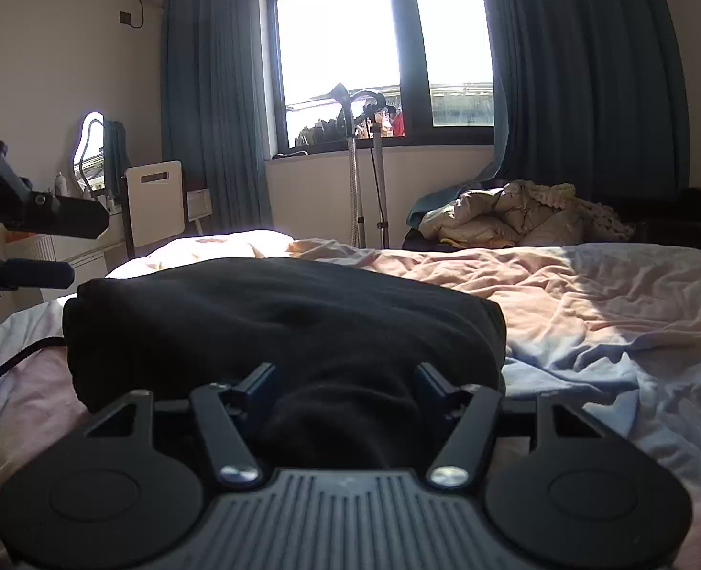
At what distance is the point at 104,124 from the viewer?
1431mm

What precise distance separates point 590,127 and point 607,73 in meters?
0.346

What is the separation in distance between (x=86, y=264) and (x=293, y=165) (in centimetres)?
119.4

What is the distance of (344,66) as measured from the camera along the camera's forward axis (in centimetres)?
179.8

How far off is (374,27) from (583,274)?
1.868 m

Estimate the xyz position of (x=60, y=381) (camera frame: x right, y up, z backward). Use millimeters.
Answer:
(-303, -101, -273)

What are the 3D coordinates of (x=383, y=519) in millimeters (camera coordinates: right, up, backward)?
(5, -36, -46)

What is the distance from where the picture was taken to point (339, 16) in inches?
65.99

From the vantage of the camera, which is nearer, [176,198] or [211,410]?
[211,410]

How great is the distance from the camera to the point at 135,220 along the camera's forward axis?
4.226ft

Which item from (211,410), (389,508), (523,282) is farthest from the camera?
(523,282)

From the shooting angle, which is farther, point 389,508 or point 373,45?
point 373,45

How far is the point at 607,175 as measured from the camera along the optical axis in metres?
1.384

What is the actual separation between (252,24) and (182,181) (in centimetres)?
104.2

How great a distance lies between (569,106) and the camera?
131.7 centimetres

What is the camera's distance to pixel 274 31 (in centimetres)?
175.4

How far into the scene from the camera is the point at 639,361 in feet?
0.896

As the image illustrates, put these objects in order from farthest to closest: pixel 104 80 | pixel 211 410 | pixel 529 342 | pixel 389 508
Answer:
pixel 104 80 > pixel 529 342 > pixel 211 410 > pixel 389 508

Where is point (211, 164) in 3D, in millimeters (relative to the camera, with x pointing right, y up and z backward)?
(-815, 708, -1913)

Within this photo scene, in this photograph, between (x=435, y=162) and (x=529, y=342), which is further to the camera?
(x=435, y=162)

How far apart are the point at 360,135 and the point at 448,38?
0.791 metres

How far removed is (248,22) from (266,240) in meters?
1.744

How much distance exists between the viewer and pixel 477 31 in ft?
4.843
